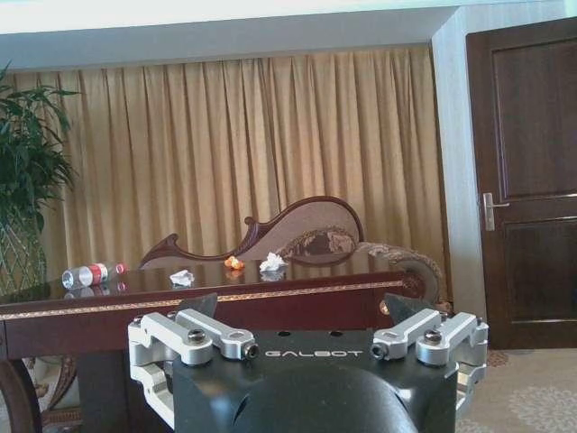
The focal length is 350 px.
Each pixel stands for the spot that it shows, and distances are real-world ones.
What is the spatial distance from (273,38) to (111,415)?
257.3 centimetres

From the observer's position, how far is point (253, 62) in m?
3.092

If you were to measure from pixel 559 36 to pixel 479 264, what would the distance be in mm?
1484

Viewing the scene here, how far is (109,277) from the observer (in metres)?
1.165

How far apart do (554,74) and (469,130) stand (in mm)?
553

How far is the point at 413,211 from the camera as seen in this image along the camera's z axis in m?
3.211

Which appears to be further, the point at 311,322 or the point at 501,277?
the point at 501,277

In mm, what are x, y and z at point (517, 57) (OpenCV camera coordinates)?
(1456, -1004, 2188)

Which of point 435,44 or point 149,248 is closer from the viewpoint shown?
point 435,44

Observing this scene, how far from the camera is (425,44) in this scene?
10.448 feet

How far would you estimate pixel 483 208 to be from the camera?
223.9 cm

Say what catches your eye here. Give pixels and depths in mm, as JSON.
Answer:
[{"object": "bottle", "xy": [89, 273], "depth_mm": 1099}]

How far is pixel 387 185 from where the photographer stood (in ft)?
10.465

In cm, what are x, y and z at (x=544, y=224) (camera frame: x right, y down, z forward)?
(161.2, 3.8, 216.9)

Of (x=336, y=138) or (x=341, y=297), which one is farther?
(x=336, y=138)

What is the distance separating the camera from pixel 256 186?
3082 mm

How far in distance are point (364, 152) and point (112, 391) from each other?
8.579ft

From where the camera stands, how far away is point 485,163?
7.323 feet
